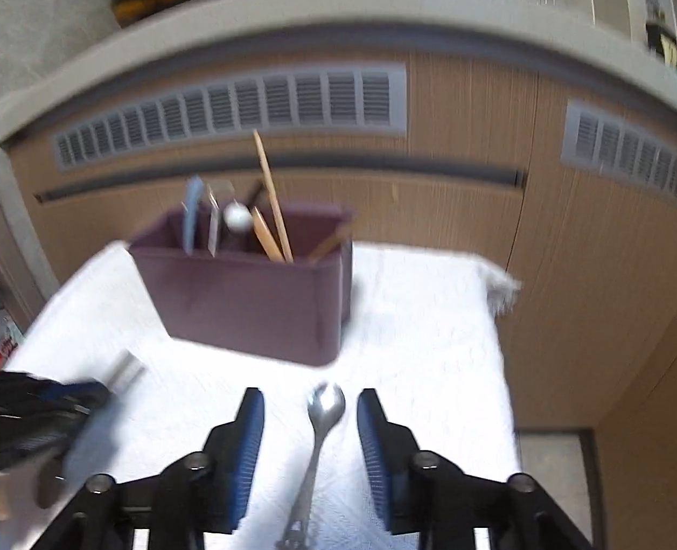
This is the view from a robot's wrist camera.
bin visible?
yes
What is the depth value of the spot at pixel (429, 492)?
That's 6.2 centimetres.
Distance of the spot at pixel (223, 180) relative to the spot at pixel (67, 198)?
Around 36.4 centimetres, point to point.
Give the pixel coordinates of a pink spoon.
I can't see the pink spoon here.
